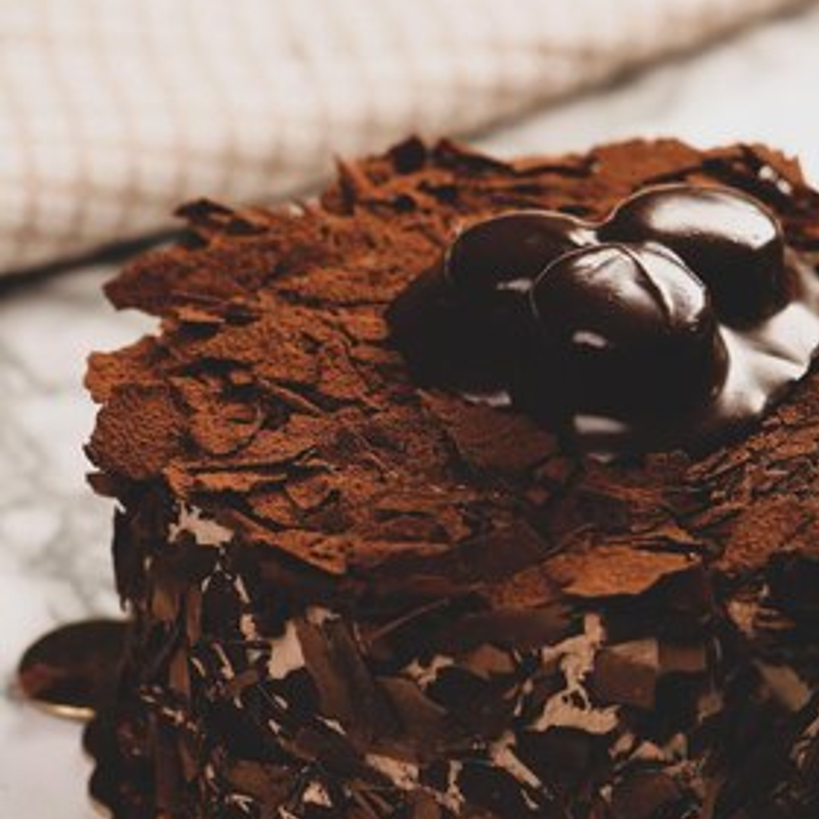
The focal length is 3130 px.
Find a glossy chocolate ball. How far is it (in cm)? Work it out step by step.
Location: (627, 331)
Edge pixels: (542, 276), (718, 387)
Apparent size = sqrt((718 - 542)**2 + (387 - 276)**2) = 208 px
Real size ~ 3.6 cm
Distance = focal length * real size / apparent size = 3130 * 3.6 / 208 = 54.2 cm
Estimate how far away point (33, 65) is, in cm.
80.1
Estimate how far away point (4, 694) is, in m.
0.648
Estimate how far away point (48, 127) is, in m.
0.779
